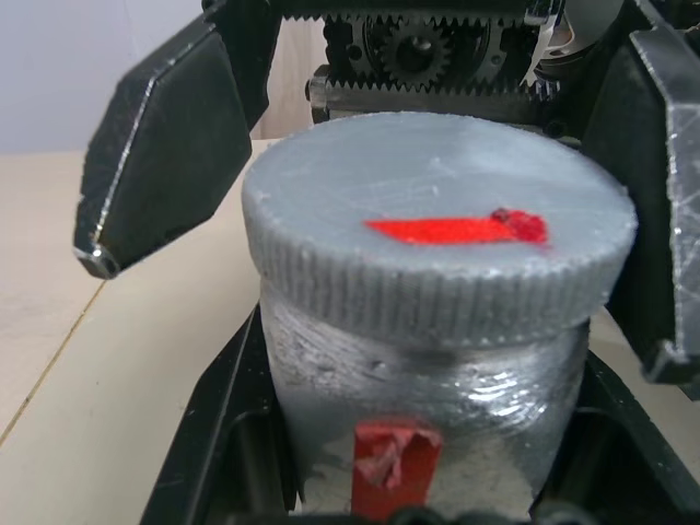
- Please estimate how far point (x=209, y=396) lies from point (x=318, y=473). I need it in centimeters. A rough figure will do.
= 2
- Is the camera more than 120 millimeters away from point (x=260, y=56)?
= nope
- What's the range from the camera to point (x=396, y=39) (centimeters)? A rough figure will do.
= 9
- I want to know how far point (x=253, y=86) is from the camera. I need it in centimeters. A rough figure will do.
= 9
